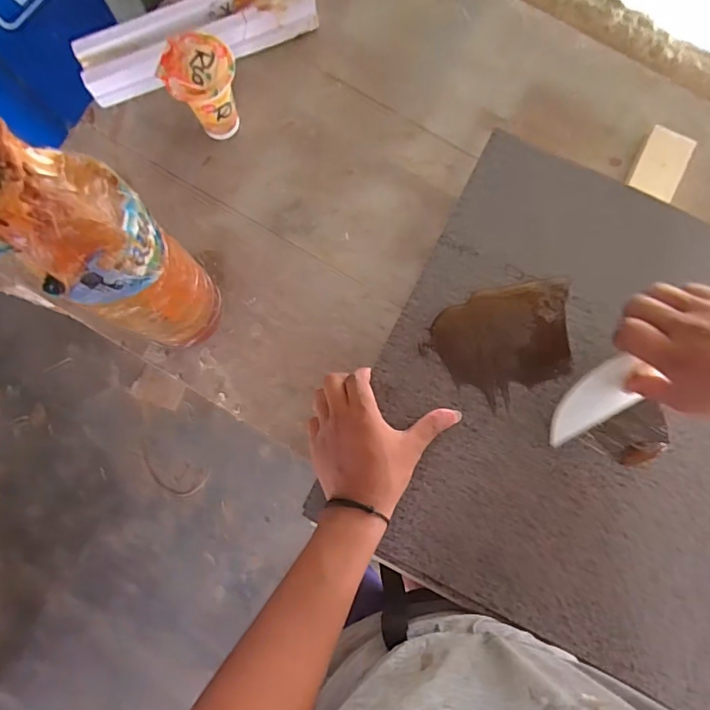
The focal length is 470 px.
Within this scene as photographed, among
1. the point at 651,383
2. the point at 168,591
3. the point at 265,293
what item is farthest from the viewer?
the point at 168,591

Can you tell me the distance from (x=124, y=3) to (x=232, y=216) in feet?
1.122

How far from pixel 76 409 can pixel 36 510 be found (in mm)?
280

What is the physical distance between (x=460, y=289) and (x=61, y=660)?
1445 millimetres

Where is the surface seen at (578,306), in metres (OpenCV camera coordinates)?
(0.217, -0.047, 0.456)

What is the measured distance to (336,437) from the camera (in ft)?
1.350

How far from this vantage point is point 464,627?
0.409 metres

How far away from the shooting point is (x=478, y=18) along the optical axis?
1.867 feet

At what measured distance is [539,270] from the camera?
46.1cm

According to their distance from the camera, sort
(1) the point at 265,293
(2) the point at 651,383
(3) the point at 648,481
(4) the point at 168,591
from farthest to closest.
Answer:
1. (4) the point at 168,591
2. (1) the point at 265,293
3. (3) the point at 648,481
4. (2) the point at 651,383

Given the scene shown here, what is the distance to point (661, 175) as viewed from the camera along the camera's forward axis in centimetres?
53.4

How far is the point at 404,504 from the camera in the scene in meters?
0.436

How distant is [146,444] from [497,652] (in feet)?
3.890

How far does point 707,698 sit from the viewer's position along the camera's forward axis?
41.6 centimetres

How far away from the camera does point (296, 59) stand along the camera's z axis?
570mm

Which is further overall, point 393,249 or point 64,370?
point 64,370

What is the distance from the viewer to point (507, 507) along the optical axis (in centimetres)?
43.6

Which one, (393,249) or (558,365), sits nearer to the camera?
(558,365)

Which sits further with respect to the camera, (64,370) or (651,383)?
(64,370)

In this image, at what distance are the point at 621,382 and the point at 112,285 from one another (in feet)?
1.323

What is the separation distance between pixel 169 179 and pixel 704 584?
68.2cm

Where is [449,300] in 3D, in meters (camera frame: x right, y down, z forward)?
(0.091, -0.053, 0.456)

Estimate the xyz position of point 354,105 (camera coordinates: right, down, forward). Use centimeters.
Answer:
(0.0, -29.5, 55.8)
